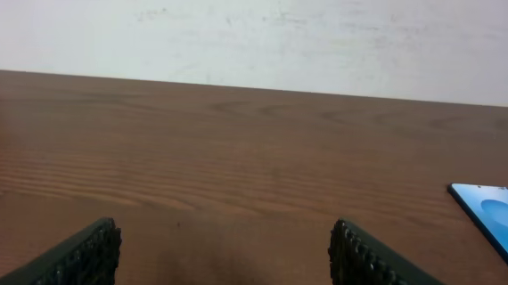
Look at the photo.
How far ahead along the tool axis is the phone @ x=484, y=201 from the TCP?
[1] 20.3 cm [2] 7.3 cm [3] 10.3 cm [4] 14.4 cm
[1] 20.3 cm
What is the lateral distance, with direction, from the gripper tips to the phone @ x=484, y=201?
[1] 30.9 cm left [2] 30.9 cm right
[2] 30.9 cm right
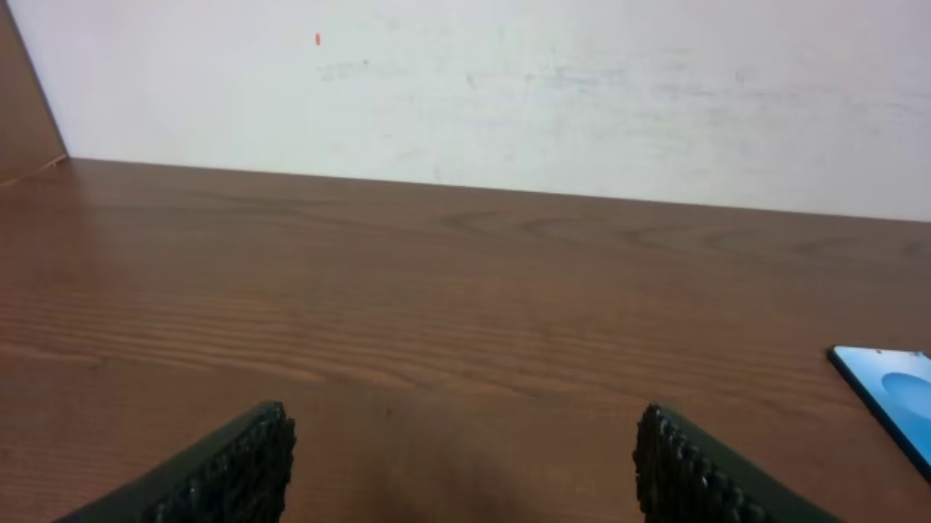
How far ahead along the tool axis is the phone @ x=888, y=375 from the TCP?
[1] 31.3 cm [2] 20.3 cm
[2] 20.3 cm
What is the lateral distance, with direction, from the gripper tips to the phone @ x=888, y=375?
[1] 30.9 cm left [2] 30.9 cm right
[2] 30.9 cm right
